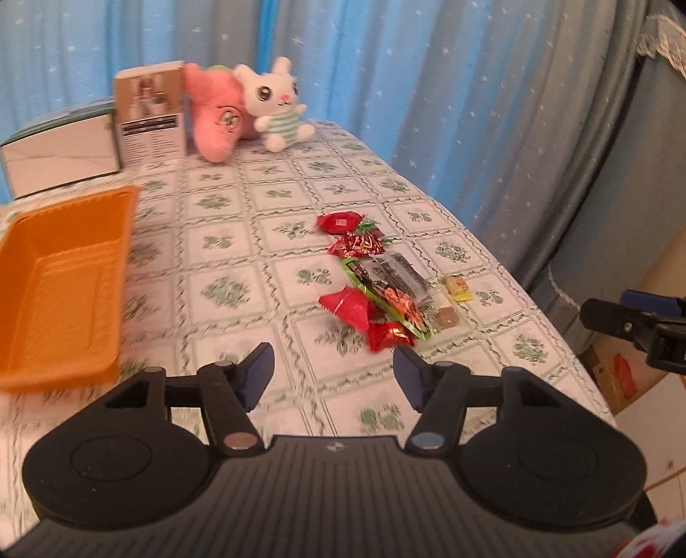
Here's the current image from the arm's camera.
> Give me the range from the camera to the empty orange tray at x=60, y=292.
About 11.1 inches.
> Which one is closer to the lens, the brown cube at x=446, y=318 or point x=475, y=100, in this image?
The brown cube at x=446, y=318.
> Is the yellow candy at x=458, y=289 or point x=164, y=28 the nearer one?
The yellow candy at x=458, y=289.
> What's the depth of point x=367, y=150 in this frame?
About 25.6 inches.
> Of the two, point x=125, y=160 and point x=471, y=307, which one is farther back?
Point x=125, y=160.
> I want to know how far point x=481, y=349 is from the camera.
About 12.3 inches.
